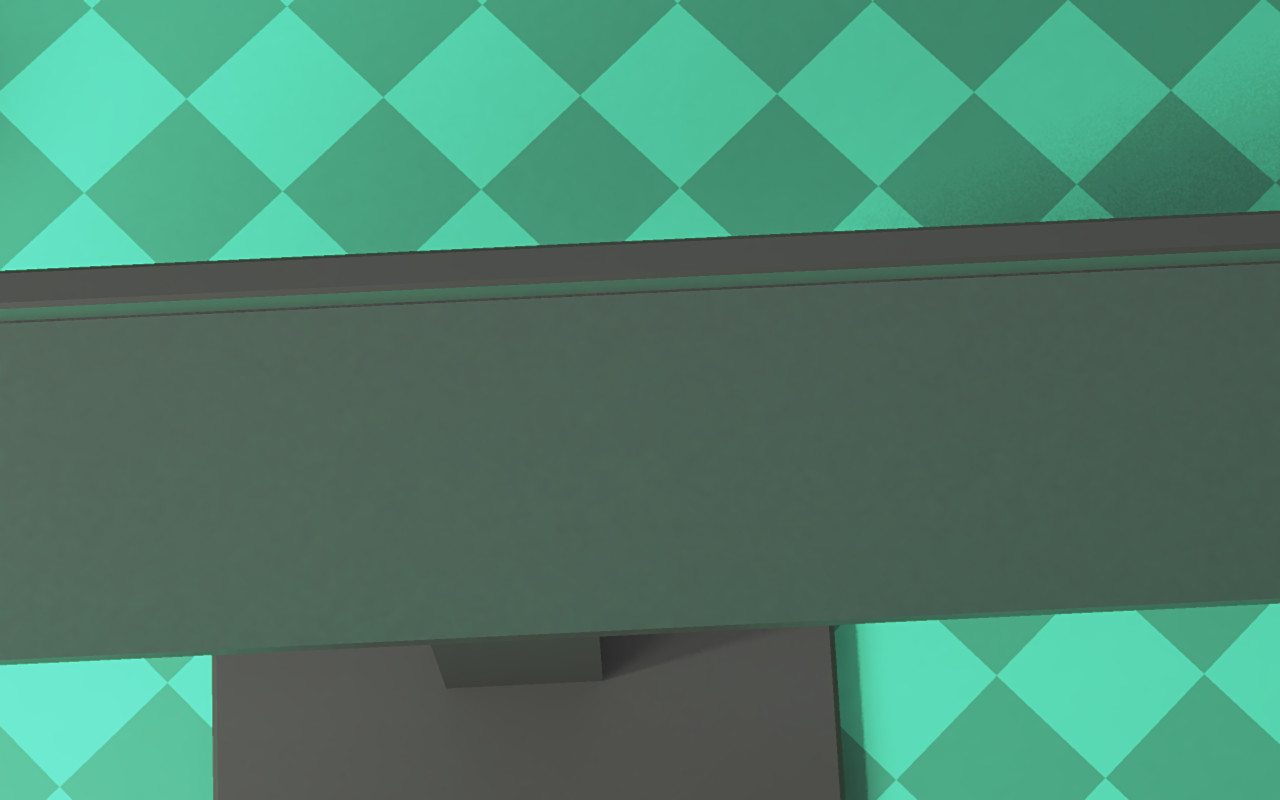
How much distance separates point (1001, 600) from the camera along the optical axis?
0.94 meters

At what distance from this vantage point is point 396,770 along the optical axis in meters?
1.08

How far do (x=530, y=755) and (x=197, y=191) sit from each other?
246mm

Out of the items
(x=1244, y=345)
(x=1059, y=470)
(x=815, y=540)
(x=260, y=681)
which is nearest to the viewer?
(x=1244, y=345)

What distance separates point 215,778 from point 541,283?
1.682 ft

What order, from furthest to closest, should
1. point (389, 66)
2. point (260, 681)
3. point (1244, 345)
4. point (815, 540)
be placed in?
point (389, 66)
point (260, 681)
point (815, 540)
point (1244, 345)

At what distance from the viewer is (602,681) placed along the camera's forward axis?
3.581ft

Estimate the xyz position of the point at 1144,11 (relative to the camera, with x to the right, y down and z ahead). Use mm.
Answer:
(190, -146, 1169)

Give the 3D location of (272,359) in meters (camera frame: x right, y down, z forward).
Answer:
(-0.077, -0.008, 0.652)

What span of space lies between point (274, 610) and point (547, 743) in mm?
209

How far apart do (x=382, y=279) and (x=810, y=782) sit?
0.51m

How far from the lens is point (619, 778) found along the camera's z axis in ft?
3.55

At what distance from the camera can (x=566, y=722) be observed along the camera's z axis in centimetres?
108.8

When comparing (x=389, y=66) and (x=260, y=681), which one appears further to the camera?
(x=389, y=66)

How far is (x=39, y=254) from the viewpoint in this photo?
114.4cm

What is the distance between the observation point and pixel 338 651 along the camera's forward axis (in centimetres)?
109.5

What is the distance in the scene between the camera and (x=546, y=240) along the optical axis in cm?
114.5

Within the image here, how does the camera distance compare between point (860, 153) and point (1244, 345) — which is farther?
point (860, 153)

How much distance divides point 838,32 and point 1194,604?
0.997 feet

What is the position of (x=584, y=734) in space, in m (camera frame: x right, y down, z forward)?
(-0.019, 0.117, 1.087)

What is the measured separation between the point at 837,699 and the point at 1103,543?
0.24 metres

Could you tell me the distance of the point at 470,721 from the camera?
1088 millimetres

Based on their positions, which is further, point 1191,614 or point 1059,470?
point 1191,614
